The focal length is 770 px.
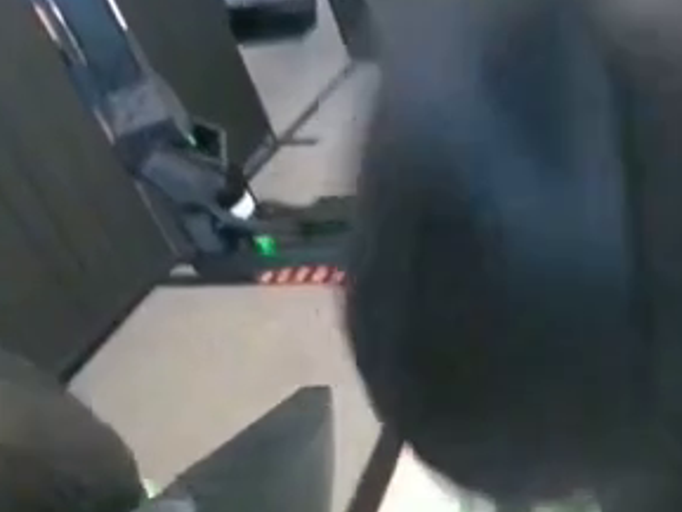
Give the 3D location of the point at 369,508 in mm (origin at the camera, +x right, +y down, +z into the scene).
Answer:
(17, 145, 431)

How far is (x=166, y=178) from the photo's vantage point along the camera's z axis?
2.149 ft

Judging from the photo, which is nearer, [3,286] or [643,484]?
[643,484]

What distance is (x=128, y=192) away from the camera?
8.208 feet

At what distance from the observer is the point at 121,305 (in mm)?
2469

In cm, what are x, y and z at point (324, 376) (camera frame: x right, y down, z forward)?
(-3.6, 29.2, 184.2)

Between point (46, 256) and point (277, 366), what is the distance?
31.13 inches

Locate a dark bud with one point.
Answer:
[631,163]

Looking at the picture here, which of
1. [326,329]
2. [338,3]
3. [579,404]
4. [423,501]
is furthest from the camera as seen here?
[326,329]

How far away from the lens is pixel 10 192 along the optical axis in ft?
7.05

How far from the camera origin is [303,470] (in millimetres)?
82

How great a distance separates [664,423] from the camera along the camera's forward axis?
0.07m

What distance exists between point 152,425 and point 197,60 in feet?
5.12

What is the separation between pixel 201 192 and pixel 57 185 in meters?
1.77

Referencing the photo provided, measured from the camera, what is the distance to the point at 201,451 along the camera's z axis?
1.78 metres

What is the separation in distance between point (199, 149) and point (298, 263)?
131 millimetres

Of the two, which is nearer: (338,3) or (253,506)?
(253,506)

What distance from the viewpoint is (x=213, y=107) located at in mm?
3039
